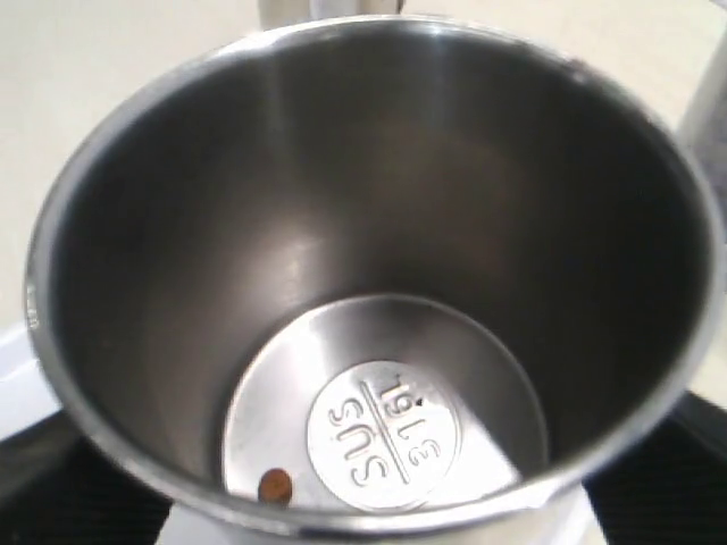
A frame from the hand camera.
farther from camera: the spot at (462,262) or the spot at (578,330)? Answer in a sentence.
Looking at the spot at (462,262) and the spot at (578,330), the one further back is the spot at (462,262).
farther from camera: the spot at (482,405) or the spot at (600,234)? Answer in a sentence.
Looking at the spot at (482,405) and the spot at (600,234), the one further back is the spot at (482,405).
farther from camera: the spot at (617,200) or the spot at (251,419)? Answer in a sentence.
Looking at the spot at (617,200) and the spot at (251,419), the one further back is the spot at (251,419).
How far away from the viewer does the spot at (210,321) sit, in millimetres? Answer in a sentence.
From the viewpoint of this photo, the spot at (210,321) is 111 mm away.
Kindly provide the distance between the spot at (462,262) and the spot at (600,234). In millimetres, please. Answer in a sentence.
The distance of the spot at (462,262) from the spot at (600,234) is about 37 mm.
